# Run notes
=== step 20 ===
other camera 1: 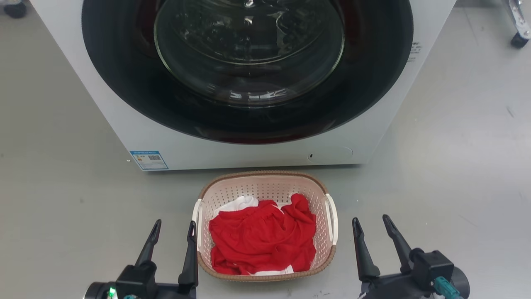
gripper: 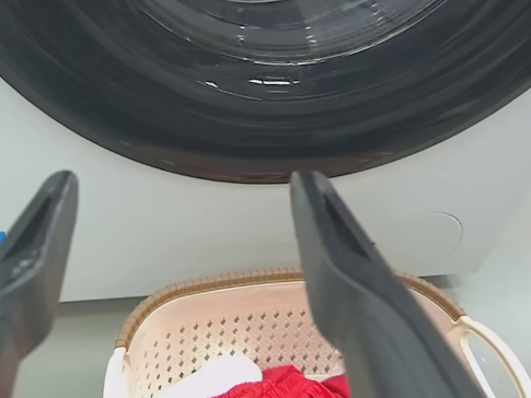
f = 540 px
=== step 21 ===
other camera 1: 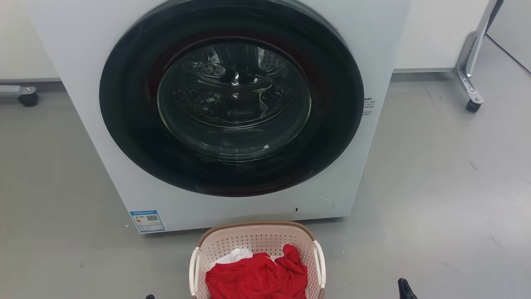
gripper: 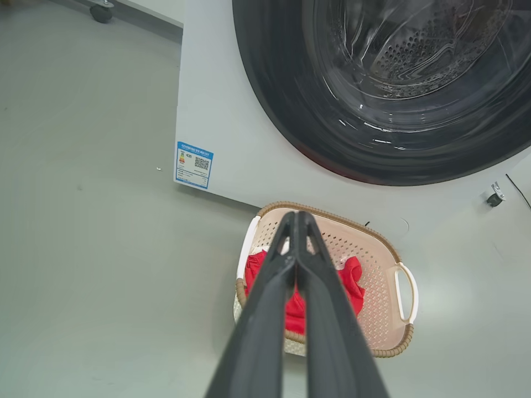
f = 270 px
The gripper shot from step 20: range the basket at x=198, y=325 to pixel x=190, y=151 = 167 millimeters
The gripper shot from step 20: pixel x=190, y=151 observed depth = 398 millimeters
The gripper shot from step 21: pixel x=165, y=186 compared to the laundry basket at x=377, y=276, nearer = the laundry basket at x=377, y=276
